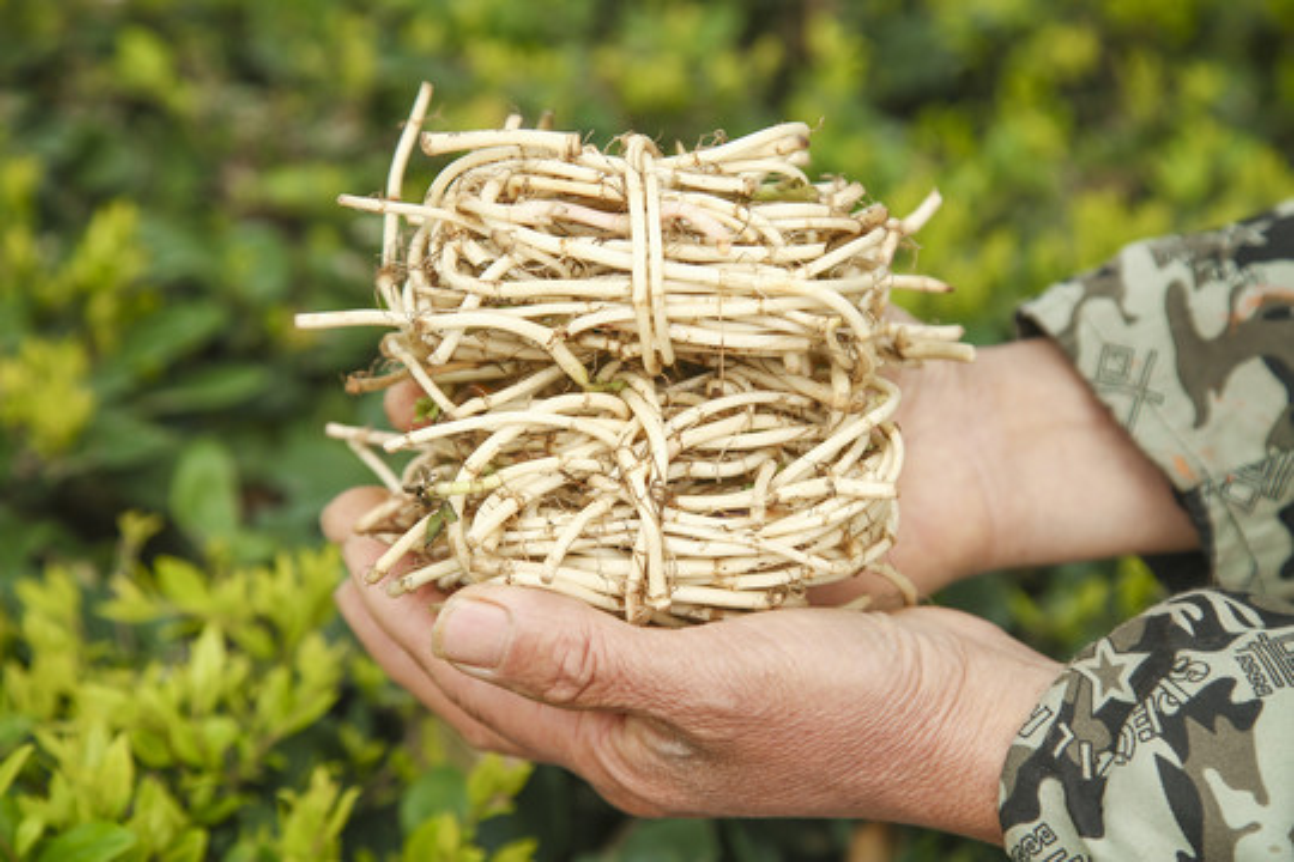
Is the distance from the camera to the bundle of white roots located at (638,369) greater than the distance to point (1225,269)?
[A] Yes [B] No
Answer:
B
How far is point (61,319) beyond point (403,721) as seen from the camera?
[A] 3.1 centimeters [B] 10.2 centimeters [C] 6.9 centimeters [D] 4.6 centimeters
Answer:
B
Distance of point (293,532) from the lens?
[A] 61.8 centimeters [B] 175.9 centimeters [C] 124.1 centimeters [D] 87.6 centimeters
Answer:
A
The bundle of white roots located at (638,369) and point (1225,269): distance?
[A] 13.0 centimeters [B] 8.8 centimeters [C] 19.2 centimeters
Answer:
C
